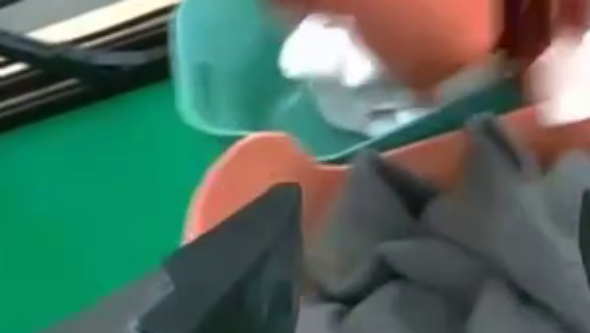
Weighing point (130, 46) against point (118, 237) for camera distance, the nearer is point (118, 237).
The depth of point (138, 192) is 529 mm.
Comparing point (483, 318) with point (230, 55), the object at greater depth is point (230, 55).
